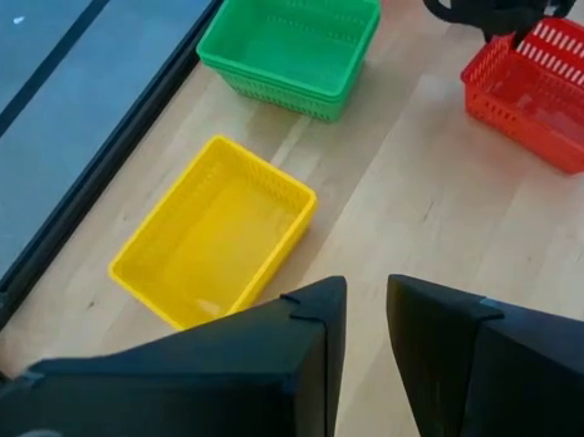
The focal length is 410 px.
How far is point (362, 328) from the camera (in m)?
0.367
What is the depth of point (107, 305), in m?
0.388
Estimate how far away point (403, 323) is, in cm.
8.9
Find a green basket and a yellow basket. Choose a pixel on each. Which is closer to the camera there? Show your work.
Green basket: pixel (292, 50), depth ~ 45.3 cm
Yellow basket: pixel (216, 232), depth ~ 38.8 cm
Compare the depths: 38.8 < 45.3
Closer: yellow basket
